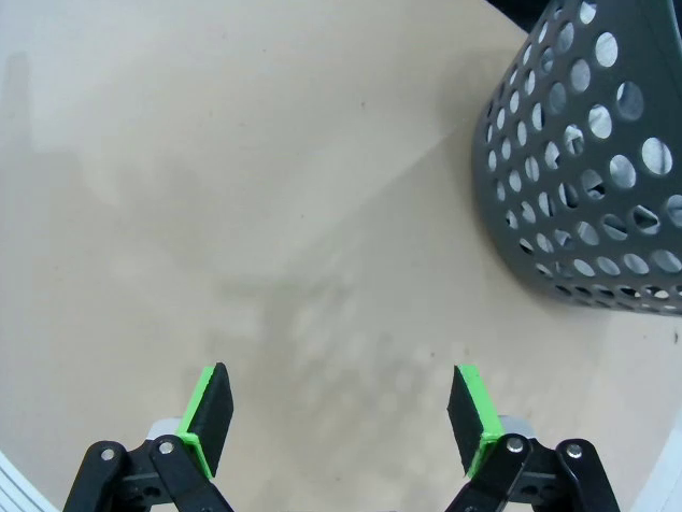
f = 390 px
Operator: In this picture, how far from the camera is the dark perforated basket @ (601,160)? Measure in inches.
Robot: 5.5
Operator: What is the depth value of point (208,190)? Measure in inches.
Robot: 9.6
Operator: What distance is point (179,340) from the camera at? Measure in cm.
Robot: 22.8
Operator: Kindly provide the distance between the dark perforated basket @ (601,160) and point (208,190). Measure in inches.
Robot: 8.9
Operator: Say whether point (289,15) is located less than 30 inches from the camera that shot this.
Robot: yes
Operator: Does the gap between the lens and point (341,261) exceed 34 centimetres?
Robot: no
